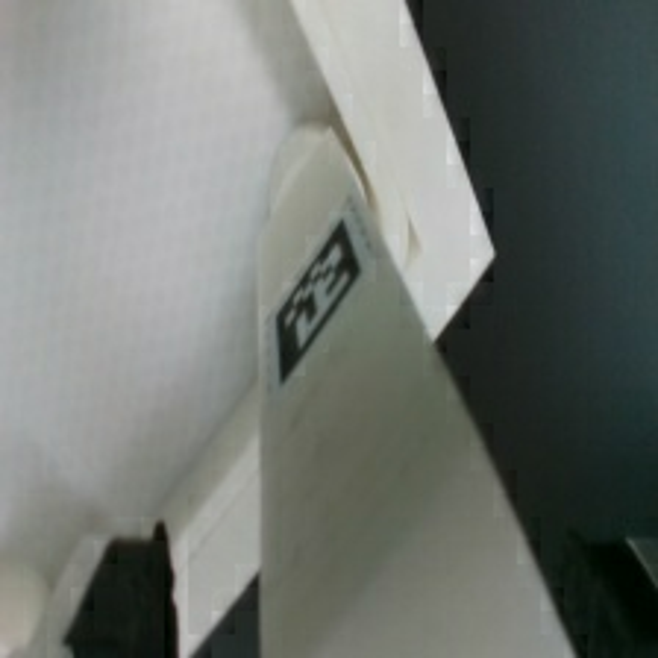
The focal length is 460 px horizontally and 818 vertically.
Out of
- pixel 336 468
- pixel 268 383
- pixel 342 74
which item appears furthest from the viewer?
pixel 342 74

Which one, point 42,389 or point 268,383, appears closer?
point 268,383

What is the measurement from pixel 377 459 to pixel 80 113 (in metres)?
0.145

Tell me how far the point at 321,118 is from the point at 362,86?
0.095 feet

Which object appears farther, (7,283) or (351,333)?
(7,283)

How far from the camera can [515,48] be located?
18.4 cm

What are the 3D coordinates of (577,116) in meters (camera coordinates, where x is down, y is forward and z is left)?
(-0.049, 0.195, -0.102)

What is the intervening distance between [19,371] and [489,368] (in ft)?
0.643

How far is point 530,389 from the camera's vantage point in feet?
0.732

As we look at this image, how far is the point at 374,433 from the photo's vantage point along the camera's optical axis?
0.209ft

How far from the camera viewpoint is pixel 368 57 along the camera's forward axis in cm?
14.6

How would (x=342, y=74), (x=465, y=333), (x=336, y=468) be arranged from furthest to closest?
(x=465, y=333) > (x=342, y=74) > (x=336, y=468)

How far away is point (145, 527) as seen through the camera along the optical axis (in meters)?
0.198

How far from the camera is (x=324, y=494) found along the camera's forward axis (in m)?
0.065

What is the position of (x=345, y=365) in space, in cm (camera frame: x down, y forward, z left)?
(0.4, 7.7, -0.2)

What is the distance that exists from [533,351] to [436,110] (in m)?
0.100

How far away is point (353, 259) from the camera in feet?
0.306

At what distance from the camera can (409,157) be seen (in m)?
0.156

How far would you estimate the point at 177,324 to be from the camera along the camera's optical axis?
0.599 ft

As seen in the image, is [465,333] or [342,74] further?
[465,333]

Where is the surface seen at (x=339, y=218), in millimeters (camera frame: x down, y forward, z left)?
(-14, 109, -1)

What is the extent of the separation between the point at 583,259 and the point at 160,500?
0.196m

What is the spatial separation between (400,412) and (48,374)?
0.166 meters
